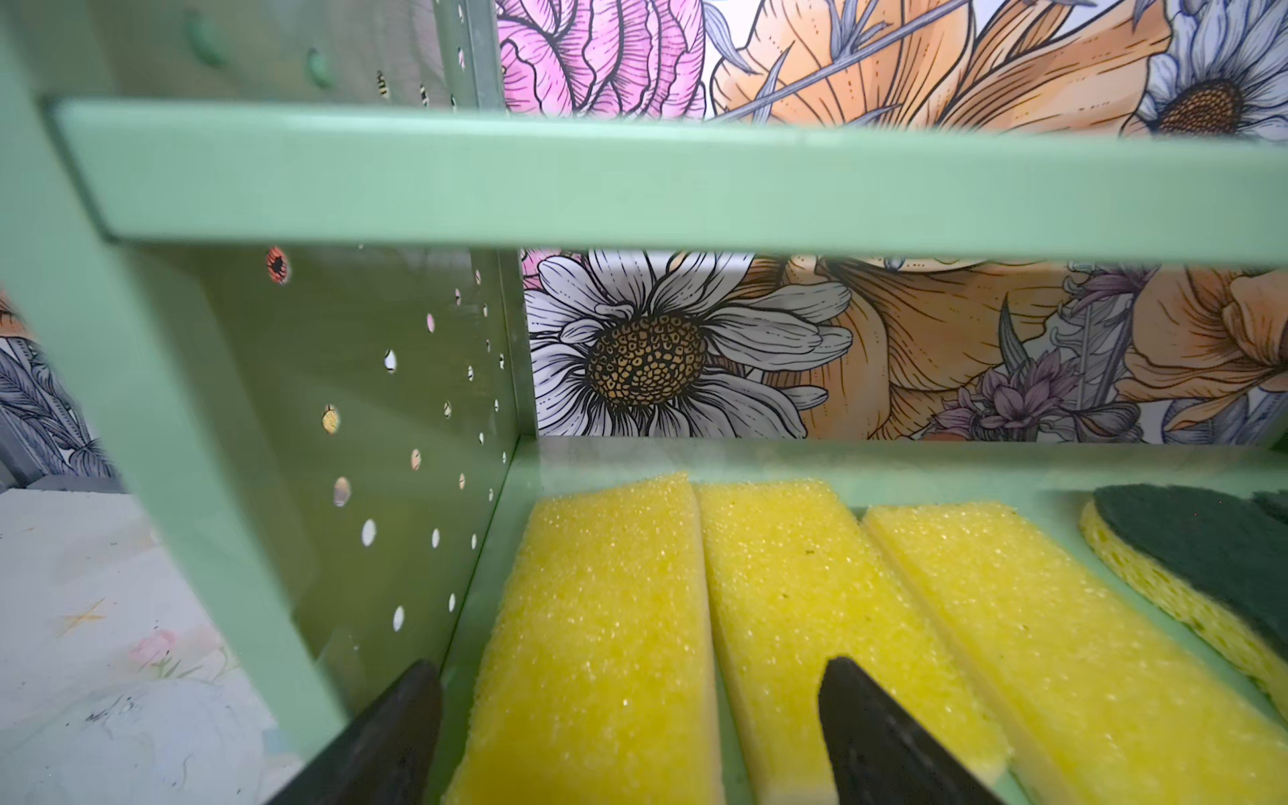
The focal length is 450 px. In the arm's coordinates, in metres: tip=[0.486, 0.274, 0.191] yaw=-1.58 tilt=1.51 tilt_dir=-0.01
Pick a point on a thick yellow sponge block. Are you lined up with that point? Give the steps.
Thick yellow sponge block: at (592, 716)
Going straight down, the gripper lands at: (624, 758)
Error right in the image ≈ -0.008 m
Error up in the image ≈ 0.010 m
Image right, in the arm's axes = (cos(yaw), sin(yaw)) = (cos(-1.58), sin(-1.58)) = (-0.009, -1.000)
Image up, in the arm's axes = (-sin(yaw), cos(yaw)) = (1.000, -0.009)
Move = error right × image right + error up × image up = -0.008 × (-0.009, -1.000) + 0.010 × (1.000, -0.009) = (0.010, 0.008) m
Target = tip + move = (0.486, 0.274) + (0.010, 0.008) = (0.496, 0.282) m
Distance to move = √(0.010² + 0.008²) = 0.013 m
Lined up (within 0.02 m)? 0.013 < 0.02, so yes
